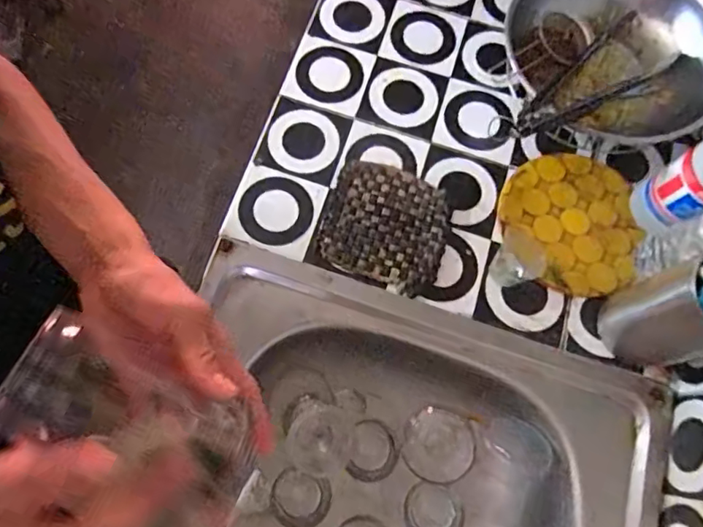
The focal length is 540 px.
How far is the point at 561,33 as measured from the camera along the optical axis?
0.663 meters

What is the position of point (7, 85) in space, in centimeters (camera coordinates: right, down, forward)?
(-24.5, -12.6, 36.7)

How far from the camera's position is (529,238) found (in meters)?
0.642

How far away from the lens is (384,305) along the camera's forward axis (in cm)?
59.7

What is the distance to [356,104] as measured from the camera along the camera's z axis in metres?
0.672

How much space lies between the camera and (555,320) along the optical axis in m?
0.621

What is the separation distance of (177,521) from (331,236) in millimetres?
399

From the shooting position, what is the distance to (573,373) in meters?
0.595

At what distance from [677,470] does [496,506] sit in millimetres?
178

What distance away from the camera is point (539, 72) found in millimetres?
662

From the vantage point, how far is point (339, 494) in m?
0.667

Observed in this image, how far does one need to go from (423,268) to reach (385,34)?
319 mm

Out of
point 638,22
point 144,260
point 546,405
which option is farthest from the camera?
point 638,22

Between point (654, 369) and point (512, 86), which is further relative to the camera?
point (512, 86)

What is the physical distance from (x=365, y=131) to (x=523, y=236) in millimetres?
225

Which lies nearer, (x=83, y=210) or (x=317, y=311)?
(x=83, y=210)

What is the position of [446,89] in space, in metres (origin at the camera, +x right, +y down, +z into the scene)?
(0.121, -0.223, 0.696)

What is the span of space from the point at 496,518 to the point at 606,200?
37.8 cm

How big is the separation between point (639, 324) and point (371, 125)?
0.365 metres

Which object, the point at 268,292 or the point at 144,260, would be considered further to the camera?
the point at 268,292

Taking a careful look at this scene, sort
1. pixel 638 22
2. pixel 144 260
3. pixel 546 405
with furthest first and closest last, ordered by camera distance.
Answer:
1. pixel 638 22
2. pixel 546 405
3. pixel 144 260

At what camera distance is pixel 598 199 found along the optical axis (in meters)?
0.654

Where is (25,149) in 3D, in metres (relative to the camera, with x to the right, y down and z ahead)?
(-0.222, -0.078, 0.355)
